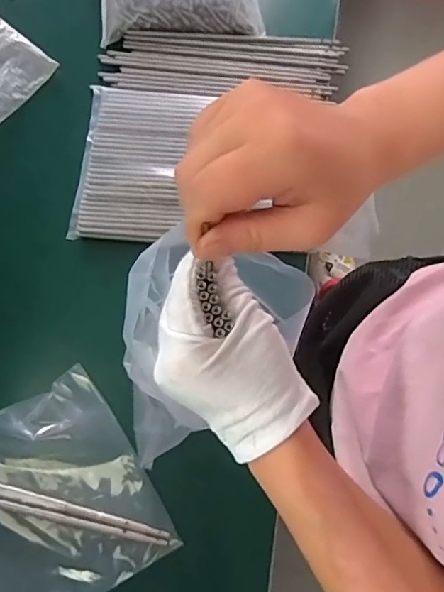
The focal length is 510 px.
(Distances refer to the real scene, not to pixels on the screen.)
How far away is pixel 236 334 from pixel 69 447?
29.1 cm

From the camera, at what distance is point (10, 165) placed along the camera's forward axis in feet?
1.863

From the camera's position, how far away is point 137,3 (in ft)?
1.894

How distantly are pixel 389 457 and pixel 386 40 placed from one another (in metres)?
1.598

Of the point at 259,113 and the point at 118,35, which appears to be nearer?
the point at 259,113

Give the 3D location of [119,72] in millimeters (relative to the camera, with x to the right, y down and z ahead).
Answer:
(-121, -260, 588)

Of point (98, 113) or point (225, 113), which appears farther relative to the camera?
point (98, 113)

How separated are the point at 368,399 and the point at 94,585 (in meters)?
0.301

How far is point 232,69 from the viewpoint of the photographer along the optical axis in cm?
58.9

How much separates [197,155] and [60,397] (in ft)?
1.155

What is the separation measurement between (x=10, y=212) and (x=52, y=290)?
0.100 m

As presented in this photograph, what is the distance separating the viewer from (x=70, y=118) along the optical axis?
23.30 inches

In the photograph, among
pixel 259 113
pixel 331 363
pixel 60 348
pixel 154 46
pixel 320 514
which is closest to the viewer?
pixel 259 113

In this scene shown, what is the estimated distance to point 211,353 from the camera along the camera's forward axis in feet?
0.890

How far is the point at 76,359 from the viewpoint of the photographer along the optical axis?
20.57 inches

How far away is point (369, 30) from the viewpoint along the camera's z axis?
158.6cm

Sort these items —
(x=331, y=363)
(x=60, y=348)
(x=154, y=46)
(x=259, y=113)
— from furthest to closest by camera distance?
(x=154, y=46), (x=60, y=348), (x=331, y=363), (x=259, y=113)

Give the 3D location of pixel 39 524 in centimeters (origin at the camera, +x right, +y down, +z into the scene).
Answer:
(-17.5, 21.6, 47.8)

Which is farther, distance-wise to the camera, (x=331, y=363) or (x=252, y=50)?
(x=252, y=50)

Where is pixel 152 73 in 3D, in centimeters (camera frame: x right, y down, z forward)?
(-8.3, -25.7, 58.7)

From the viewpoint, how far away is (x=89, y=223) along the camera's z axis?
1.781 ft

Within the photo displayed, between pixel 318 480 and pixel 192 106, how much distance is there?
43.4 centimetres

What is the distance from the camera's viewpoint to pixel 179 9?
22.98 inches
